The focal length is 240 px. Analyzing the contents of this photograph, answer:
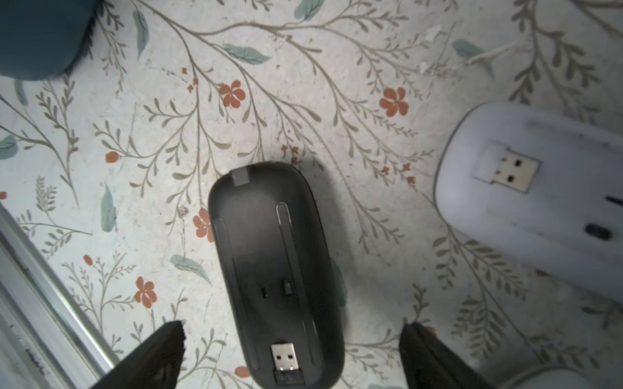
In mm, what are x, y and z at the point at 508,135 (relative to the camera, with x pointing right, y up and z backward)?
(74, 21, -97)

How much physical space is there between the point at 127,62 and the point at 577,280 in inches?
9.71

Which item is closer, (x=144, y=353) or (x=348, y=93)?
(x=144, y=353)

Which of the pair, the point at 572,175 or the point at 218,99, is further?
the point at 218,99

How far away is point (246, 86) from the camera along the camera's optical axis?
0.13 metres

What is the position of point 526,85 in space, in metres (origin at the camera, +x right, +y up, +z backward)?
(0.096, 0.046, -0.116)

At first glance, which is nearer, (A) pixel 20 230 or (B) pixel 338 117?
(B) pixel 338 117

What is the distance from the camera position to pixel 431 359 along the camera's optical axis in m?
0.08

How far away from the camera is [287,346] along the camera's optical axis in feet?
0.36

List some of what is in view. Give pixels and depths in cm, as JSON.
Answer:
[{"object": "white mouse", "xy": [541, 217], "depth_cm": 9.6}, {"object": "black mouse", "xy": [277, 278], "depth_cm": 10.6}]

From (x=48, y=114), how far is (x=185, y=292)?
15.0 cm

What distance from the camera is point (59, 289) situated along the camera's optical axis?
6.31 inches

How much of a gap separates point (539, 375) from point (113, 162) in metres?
0.25

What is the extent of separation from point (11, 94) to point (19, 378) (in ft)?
0.67

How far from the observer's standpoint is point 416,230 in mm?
126

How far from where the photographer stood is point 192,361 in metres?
0.15

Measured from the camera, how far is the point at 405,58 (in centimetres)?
12.2

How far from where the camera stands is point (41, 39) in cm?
11.9
